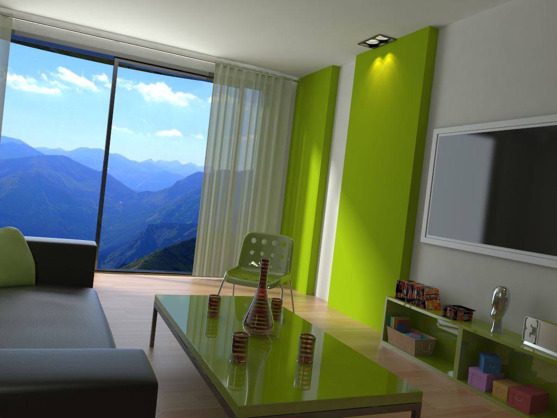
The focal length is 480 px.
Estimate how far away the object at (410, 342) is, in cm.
375.6
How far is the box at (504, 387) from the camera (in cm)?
294.6
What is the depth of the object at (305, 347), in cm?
219.0
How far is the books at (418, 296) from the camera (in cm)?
373.1
